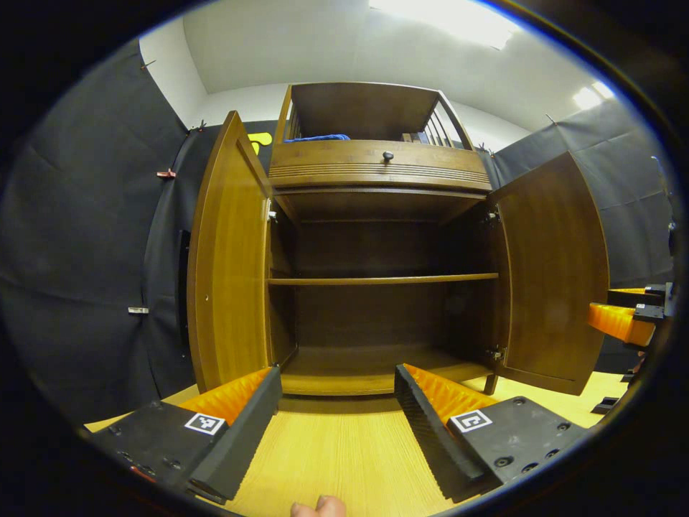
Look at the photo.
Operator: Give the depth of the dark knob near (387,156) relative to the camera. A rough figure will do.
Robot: about 49 cm
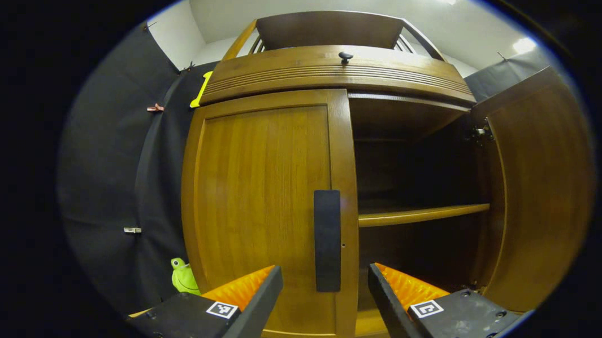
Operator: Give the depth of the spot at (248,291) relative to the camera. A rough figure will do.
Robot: about 9 cm
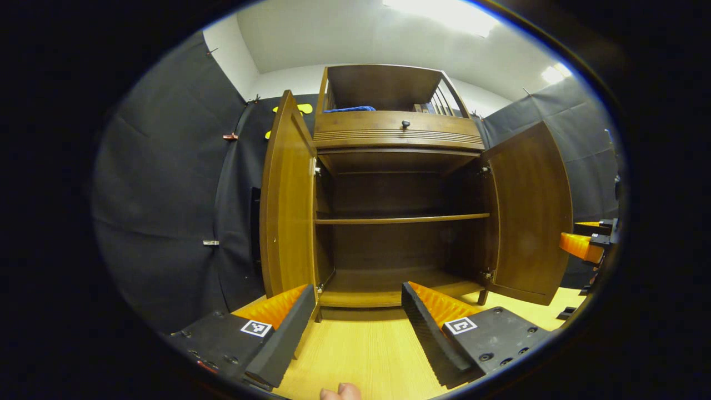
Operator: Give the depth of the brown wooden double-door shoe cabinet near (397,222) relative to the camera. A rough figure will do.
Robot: about 47 cm
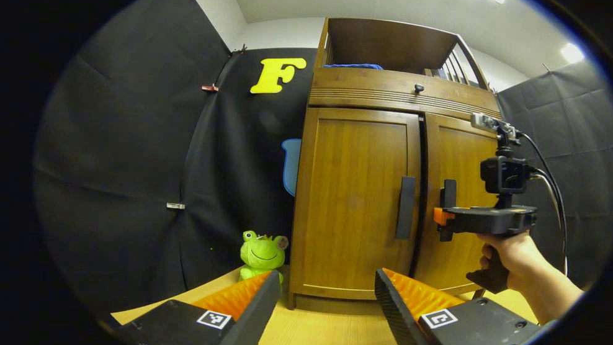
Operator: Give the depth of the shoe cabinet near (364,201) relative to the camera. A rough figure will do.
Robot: about 42 cm
